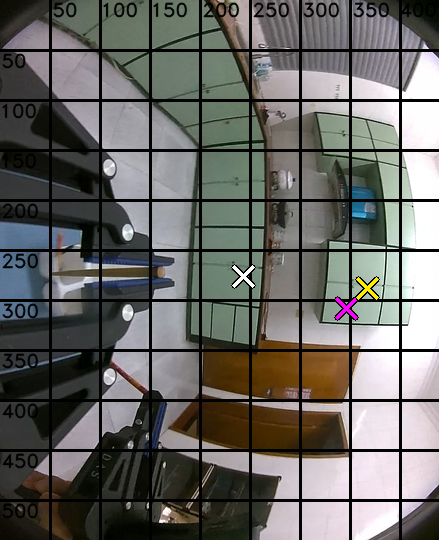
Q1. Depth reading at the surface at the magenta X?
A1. Approx. 1.67 m

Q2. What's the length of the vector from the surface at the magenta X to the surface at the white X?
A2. Approx. 1.05 m

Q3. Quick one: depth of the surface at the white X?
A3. Approx. 1.91 m

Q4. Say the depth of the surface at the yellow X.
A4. Approx. 1.59 m

